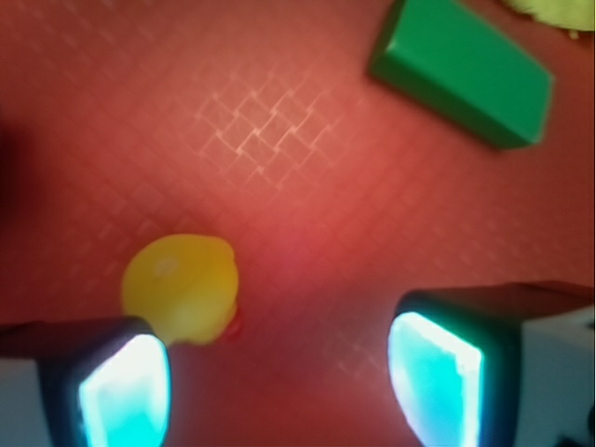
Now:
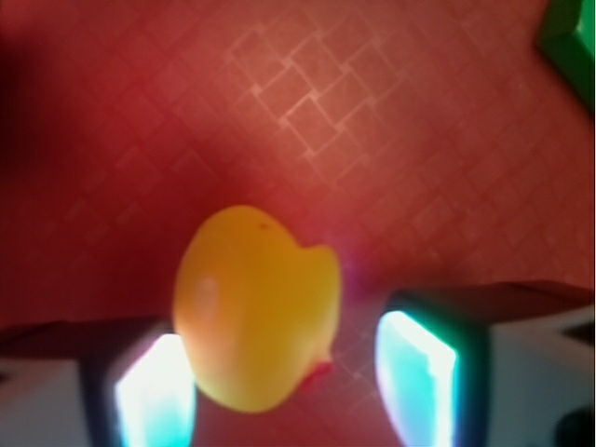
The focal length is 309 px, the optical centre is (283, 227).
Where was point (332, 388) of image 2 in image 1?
[273, 339]
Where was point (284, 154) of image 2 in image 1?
[205, 174]
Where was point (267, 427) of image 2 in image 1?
[230, 380]
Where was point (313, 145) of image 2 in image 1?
[223, 166]
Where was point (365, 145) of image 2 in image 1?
[259, 160]
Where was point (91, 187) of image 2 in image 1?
[76, 217]
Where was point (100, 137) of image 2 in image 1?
[79, 182]
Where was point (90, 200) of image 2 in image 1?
[77, 226]
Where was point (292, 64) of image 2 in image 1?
[200, 116]
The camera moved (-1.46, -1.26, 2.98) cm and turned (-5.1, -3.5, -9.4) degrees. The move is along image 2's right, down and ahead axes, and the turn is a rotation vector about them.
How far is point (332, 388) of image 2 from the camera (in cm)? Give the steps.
Match in image 1: (273, 339)
Lens distortion: small
Corrected for the turn = (273, 339) rotated by (5.1, 3.5, 9.4) degrees = (276, 307)
Disparity in y = 307 − 388 = -81 px
Pixels from centre = 307 − 227 = 80 px
Depth = (focal length × move down − pixels from centre × move ahead) ÷ disparity = (309 × (-1.26) − 80 × 2.98) ÷ (-81) = (-389.34 − 238.4) ÷ (-81) = -627.74 ÷ (-81) = 7.7 cm
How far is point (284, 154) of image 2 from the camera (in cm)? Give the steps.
Match in image 1: (205, 174)
Lens distortion: small
Corrected for the turn = (205, 174) rotated by (5.1, 3.5, 9.4) degrees = (235, 135)
Disparity in x = 235 − 284 = -49 px
Pixels from centre = 235 − 283 = -48 px
Depth = (focal length × move right − pixels from centre × move ahead) ÷ disparity = (309 × (-1.46) − (-48) × 2.98) ÷ (-49) = (-451.14 − (-143.04)) ÷ (-49) = -308.1 ÷ (-49) = 6.3 cm
